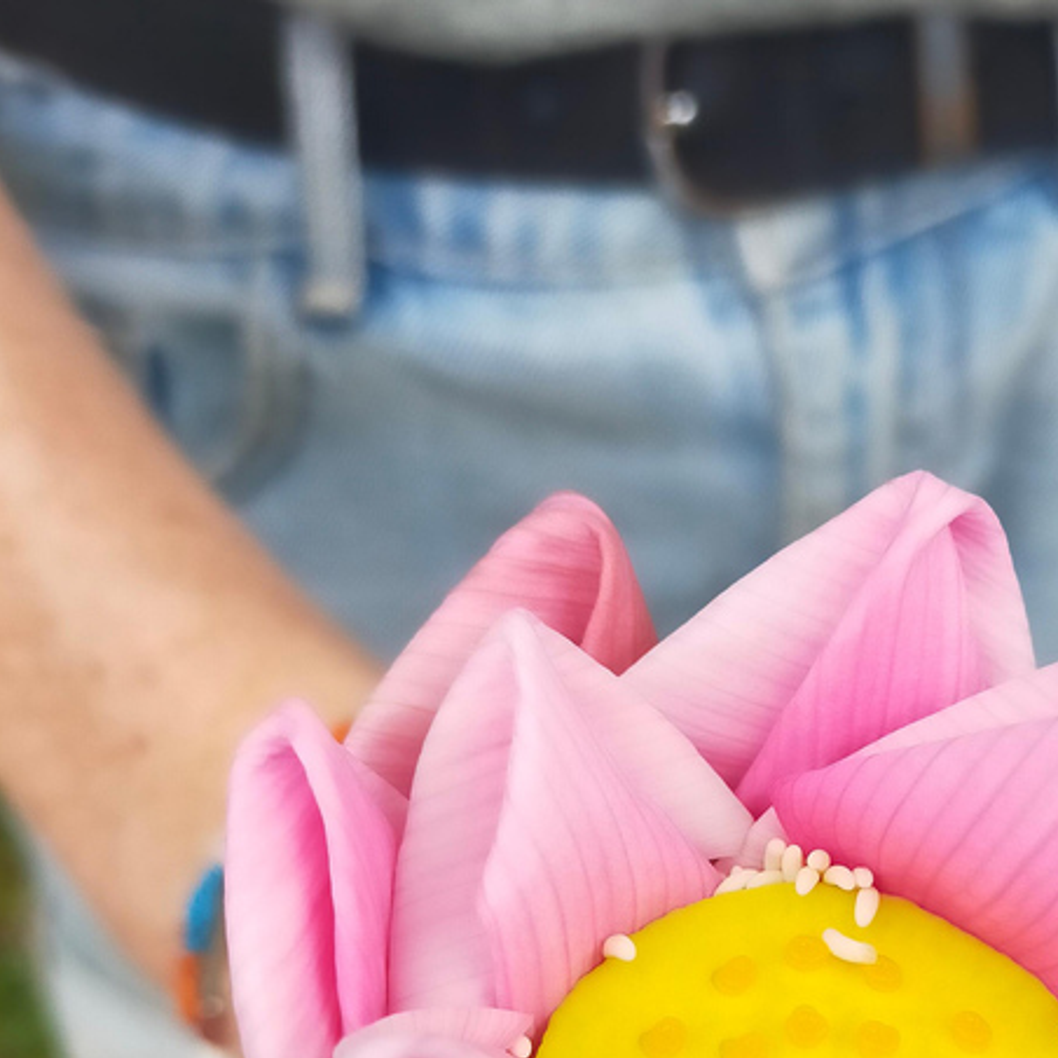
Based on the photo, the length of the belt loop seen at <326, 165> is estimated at 64 mm.
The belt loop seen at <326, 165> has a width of 13 mm.
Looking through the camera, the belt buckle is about 397 mm away.
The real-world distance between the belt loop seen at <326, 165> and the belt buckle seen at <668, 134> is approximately 73 mm.
